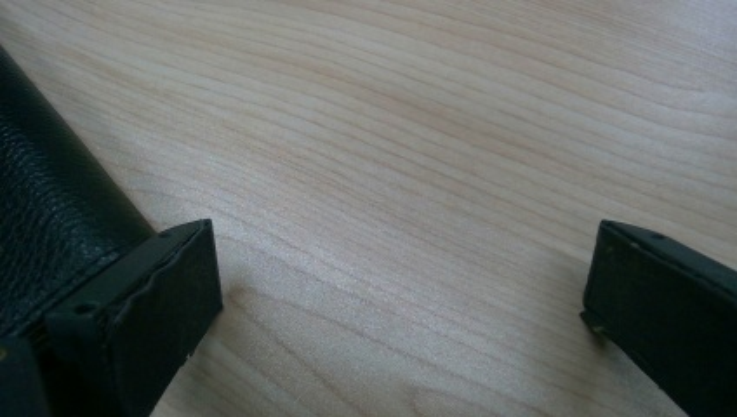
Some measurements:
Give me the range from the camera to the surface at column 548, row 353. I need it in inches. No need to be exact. 3 inches
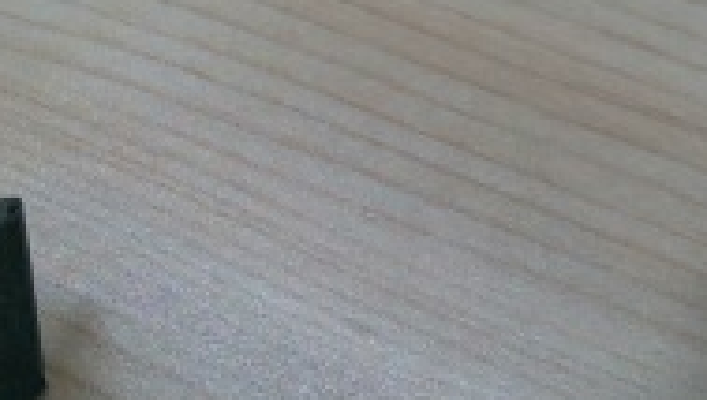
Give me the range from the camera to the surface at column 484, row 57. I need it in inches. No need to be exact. 5 inches
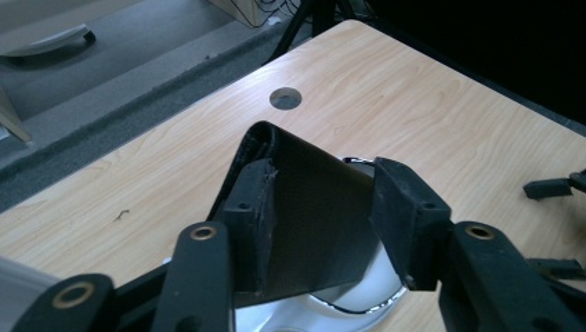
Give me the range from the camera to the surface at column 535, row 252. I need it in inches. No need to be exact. 13 inches
